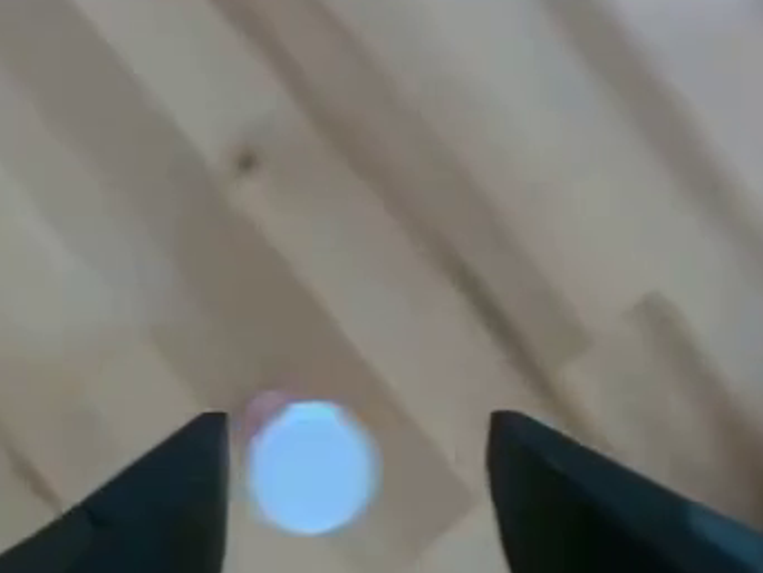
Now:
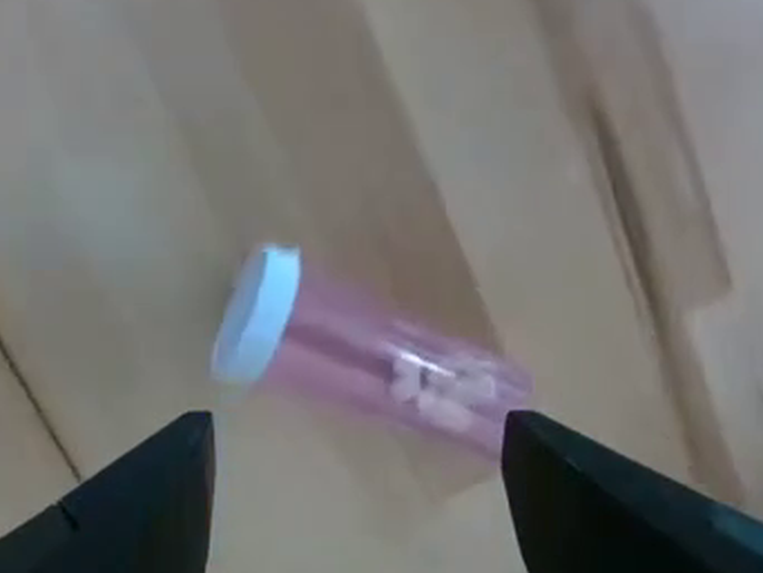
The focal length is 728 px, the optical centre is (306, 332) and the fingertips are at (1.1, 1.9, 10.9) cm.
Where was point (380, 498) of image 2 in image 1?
[358, 562]
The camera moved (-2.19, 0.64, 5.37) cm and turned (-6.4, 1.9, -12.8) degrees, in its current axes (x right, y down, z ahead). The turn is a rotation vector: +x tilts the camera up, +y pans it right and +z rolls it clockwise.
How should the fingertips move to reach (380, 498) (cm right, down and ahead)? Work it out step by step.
Same point in image 1: (358, 562)
Lens distortion: small
Corrected for the turn = (358, 562) rotated by (6.4, -1.9, 12.8) degrees = (291, 479)
Disparity in x = 291 - 380 = -89 px
Pixels from centre = 291 - 306 = -15 px
Depth = (focal length * move right - pixels from centre * move ahead) / disparity = (728 * (-2.19) - (-15) * 5.37) / (-89) = (-1594.32 - (-80.55)) / (-89) = -1513.77 / (-89) = 17.0 cm
Right of the camera = (x - centre x) * depth / focal length = (380 - 306) * 17.0 / 728 = 1.7 cm
Down from the camera = (y - centre y) * depth / focal length = (498 - 332) * 17.0 / 728 = 3.9 cm
Offset = (right, down, depth) - fingertips = (1.7, 3.9, 17.0) - (1.1, 1.9, 10.9) = (0.6, 2.0, 6.1) cm
Would closing now pinch that exact spot? no
